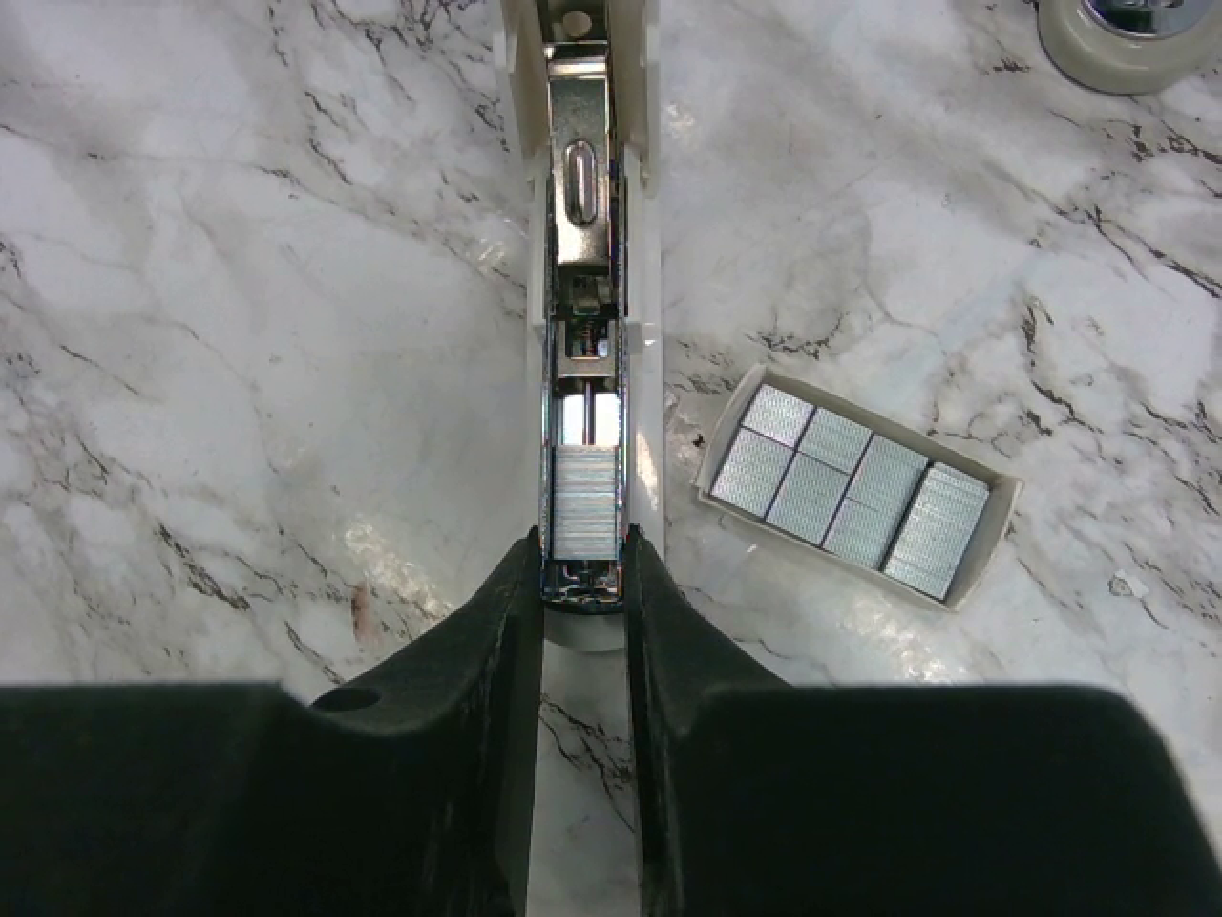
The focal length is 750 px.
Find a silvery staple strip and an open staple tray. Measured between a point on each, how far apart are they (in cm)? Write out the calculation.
Silvery staple strip: at (587, 501), depth ≈ 14.0 cm
Open staple tray: at (860, 480), depth ≈ 15.4 cm
Offset across the image ≈ 5.6 cm
Depth offset = 15.4 - 14.0 = 1.4 cm
Total distance = √(offset across the image² + depth offset²) = √(5.6² + 1.4²) = 5.8 cm
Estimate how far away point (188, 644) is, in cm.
17.1
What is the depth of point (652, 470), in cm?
16.5
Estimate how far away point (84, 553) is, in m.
0.177
